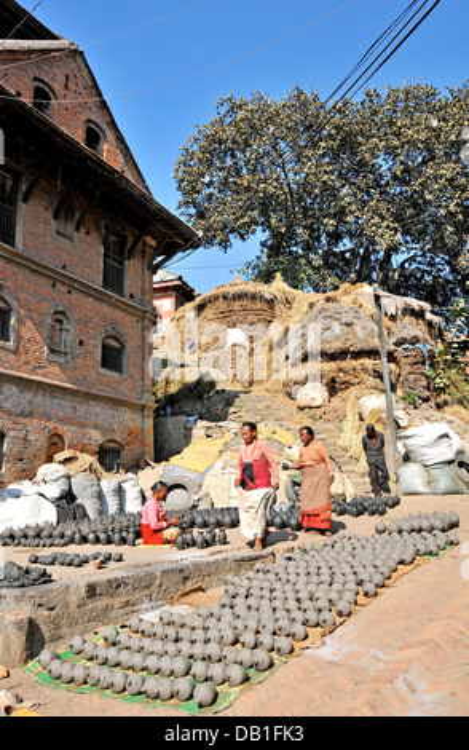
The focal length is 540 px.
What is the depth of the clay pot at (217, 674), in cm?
358.4
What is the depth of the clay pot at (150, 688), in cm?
347.0
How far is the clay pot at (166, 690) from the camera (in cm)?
343.9
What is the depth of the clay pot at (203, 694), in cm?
332.2
